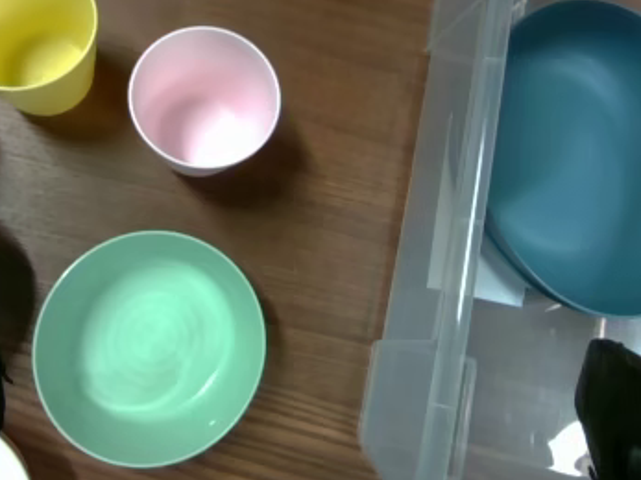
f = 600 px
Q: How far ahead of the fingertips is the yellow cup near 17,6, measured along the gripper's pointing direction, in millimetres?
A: 271 millimetres
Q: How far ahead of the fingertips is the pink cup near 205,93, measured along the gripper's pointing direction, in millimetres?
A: 288 millimetres
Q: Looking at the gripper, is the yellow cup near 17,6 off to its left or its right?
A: left
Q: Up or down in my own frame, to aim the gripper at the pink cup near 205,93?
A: down
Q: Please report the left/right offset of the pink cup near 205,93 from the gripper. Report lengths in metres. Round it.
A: left by 0.06 metres
